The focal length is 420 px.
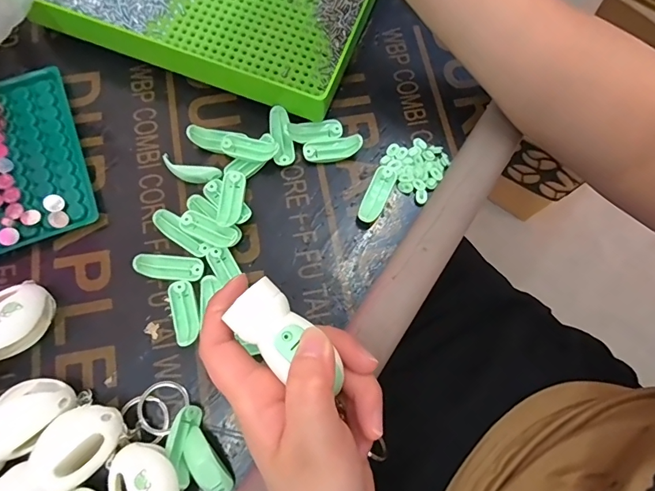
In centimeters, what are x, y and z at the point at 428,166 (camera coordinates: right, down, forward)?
(7.2, -5.6, 30.1)

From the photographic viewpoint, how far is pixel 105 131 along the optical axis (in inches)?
12.02

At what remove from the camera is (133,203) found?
0.963 feet

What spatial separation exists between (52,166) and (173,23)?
137 mm

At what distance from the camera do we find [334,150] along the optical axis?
29.8 cm

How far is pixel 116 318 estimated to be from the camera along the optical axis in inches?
10.75

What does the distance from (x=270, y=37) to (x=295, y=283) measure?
7.35 inches

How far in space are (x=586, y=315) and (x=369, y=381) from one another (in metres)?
1.034

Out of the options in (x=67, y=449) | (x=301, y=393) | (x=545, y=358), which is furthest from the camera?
(x=545, y=358)

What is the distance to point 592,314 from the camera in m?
1.038

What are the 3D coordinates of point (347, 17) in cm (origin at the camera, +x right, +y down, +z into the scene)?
(1.5, -17.0, 31.1)

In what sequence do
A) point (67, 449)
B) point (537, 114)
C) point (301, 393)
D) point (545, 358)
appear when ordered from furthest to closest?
point (545, 358)
point (537, 114)
point (67, 449)
point (301, 393)

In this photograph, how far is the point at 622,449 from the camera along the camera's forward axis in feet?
0.902

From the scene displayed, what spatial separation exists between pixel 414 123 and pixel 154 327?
0.757 ft

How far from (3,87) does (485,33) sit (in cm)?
33.1

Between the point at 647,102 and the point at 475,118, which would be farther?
the point at 475,118

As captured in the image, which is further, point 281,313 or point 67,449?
point 67,449

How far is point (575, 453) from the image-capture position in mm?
281

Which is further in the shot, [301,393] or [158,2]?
[158,2]

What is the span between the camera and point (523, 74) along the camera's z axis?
0.255m

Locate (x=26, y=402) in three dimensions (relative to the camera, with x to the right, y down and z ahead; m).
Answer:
(-0.162, 0.084, 0.232)

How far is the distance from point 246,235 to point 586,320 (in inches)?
41.10

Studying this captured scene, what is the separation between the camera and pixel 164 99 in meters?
0.313
